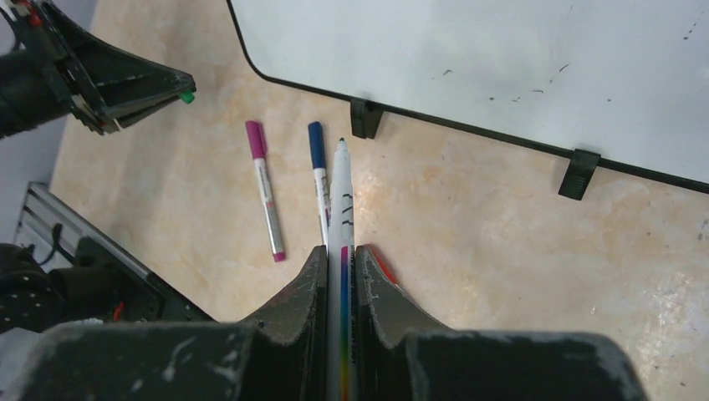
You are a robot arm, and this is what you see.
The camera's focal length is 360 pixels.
<question>Work out how far the spot at (72, 178) is from the spot at (677, 214). Report lengths in cm. A rough figure will do.</question>
<answer>Roughly 70 centimetres</answer>
<question>Estimate depth: the spot at (253, 36). Report lengths in cm. A rough figure will do.</question>
<answer>Roughly 31 centimetres</answer>
<question>Checking: how far is the spot at (691, 116) from the spot at (614, 210) (cm)? A rough figure will do.</question>
<answer>Roughly 7 centimetres</answer>
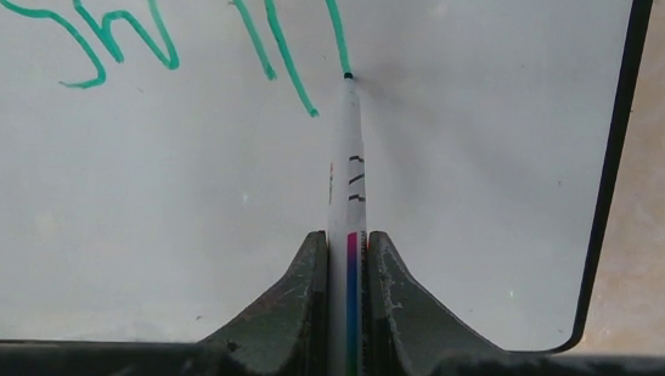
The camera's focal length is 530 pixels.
<question>Work out how far the spot at (604, 89) is from the spot at (614, 41). Report lengths in cm. A rough figure will do.</question>
<answer>Roughly 2 centimetres</answer>
<question>Estimate depth: the spot at (240, 71). Report lengths in cm. A rough figure will do.</question>
<answer>Roughly 19 centimetres</answer>
<question>Checking: how far is the spot at (537, 39) from the spot at (240, 71) (cm)? A rough figure will do.</question>
<answer>Roughly 10 centimetres</answer>
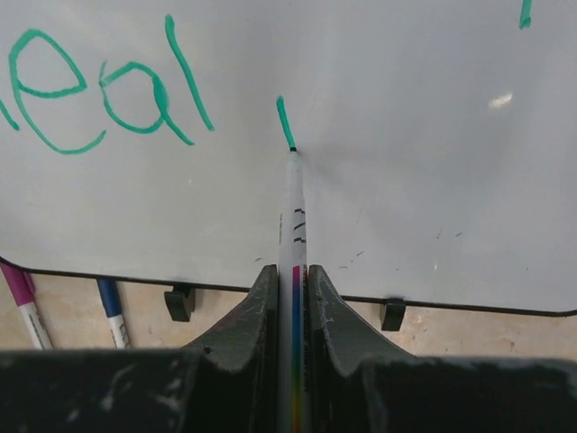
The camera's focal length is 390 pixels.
<question>Work out how far the spot at (120, 74) is from the spot at (182, 311). Report lengths in cm. A rough figure will do.</question>
<answer>Roughly 17 centimetres</answer>
<question>Estimate depth: the spot at (210, 164). Report lengths in cm. A rough figure will do.</question>
<answer>Roughly 20 centimetres</answer>
<question>Checking: how far is the spot at (264, 225) from the spot at (205, 58) (cm)? A rough figure will do.</question>
<answer>Roughly 10 centimetres</answer>
